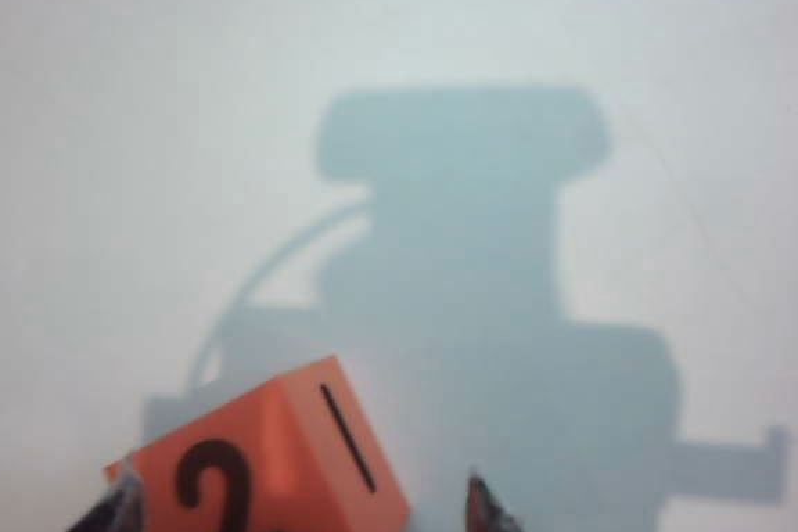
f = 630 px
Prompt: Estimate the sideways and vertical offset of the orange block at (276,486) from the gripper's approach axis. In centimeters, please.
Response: left by 1.1 cm; down by 4.0 cm

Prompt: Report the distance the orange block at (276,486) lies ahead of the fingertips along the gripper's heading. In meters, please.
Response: about 0.032 m

